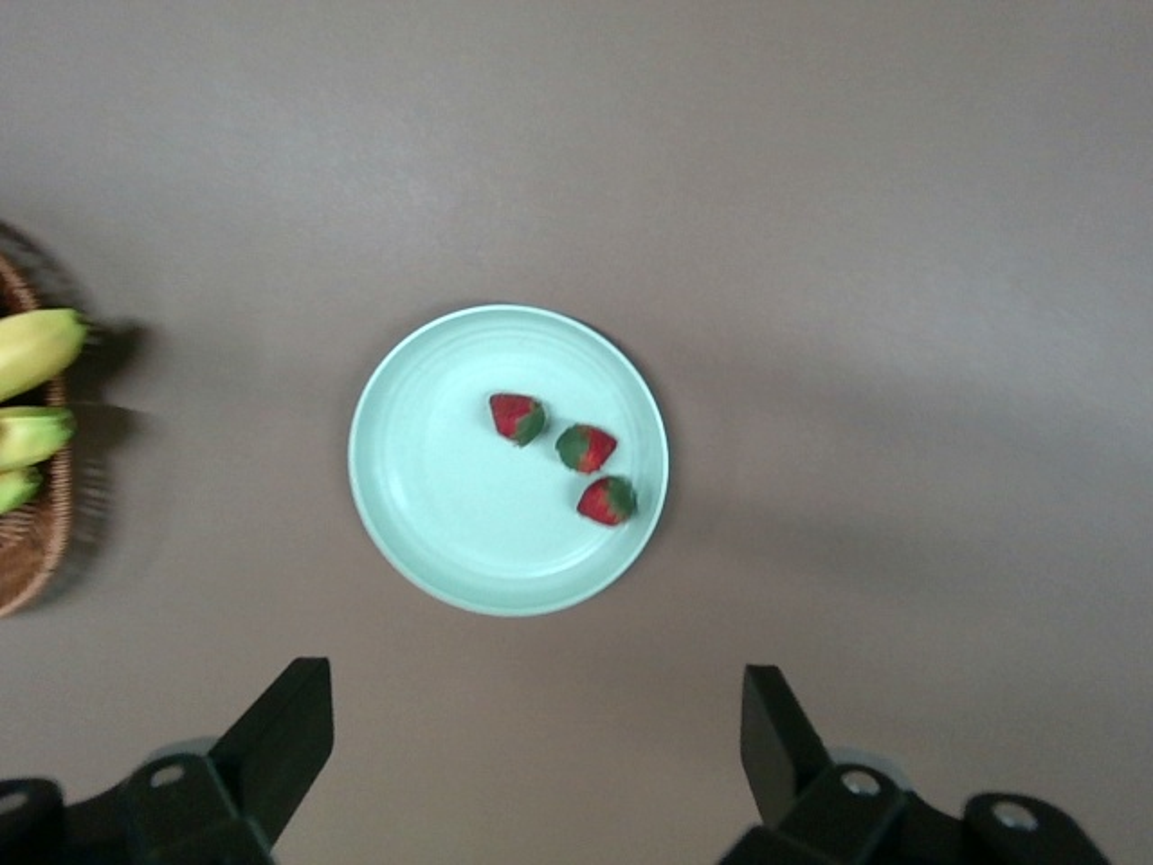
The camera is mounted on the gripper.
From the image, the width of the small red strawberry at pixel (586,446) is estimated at 3.1cm.
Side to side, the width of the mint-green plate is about 19.9cm.
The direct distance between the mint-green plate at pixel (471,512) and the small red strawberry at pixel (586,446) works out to 9.5cm.
